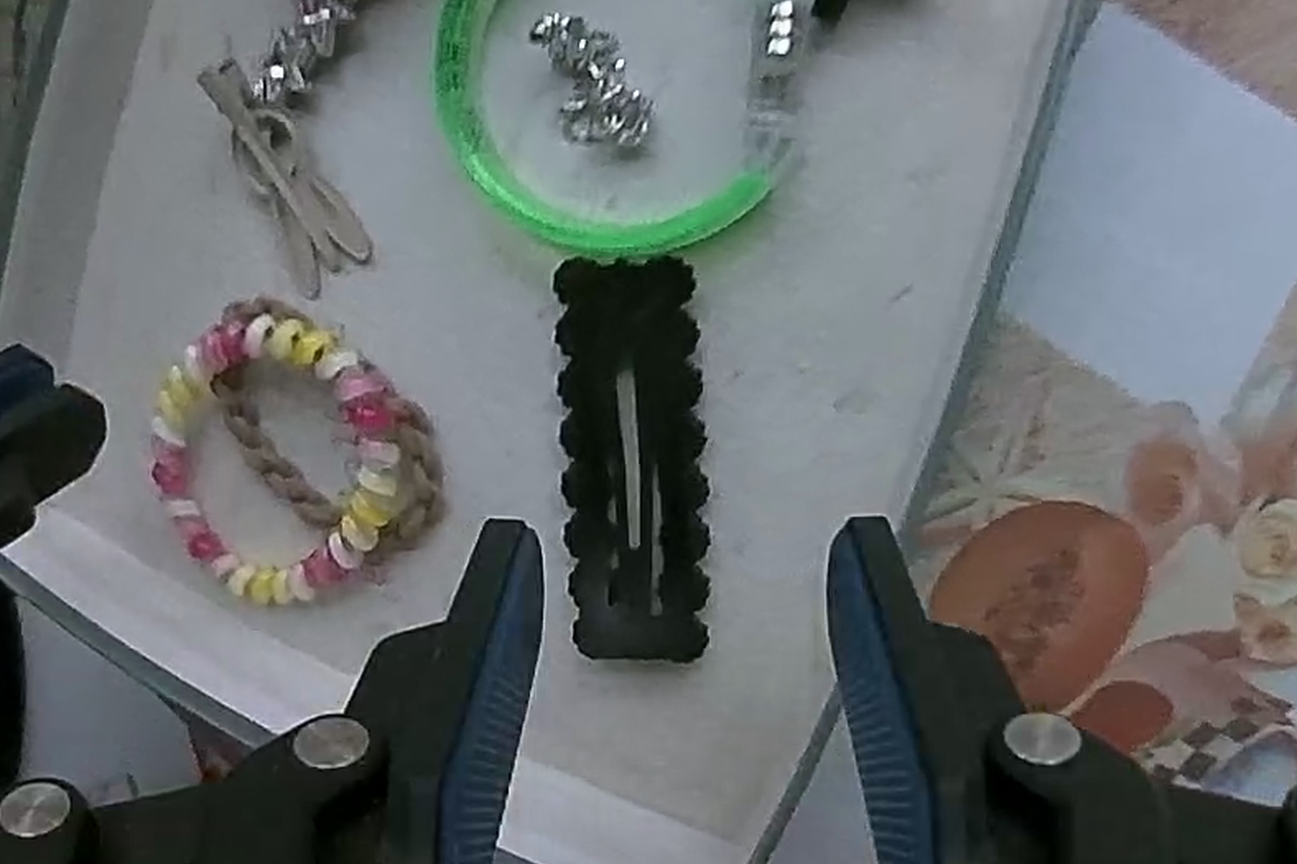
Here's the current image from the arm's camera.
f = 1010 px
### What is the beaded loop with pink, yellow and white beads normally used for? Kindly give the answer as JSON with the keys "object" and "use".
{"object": "beaded bracelet", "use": "worn around the wrist as jewellery"}

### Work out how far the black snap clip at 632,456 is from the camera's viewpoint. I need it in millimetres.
198 mm

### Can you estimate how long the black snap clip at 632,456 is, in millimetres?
81 mm

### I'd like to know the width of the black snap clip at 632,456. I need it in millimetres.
28 mm

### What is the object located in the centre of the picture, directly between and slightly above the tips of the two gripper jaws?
It is a black hair clip with scalloped edges.

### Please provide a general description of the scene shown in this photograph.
A gripper with black and blue jaws is positioned over a pale, glass-edged surface on which several small accessories are laid out. These include a black item with scalloped edges, a bright green ring-shaped band, a loop of pink, yellow and white beads with a braided tan band, and some shiny silver pieces. A printed pattern with orange, brown and floral motifs is visible to the right.

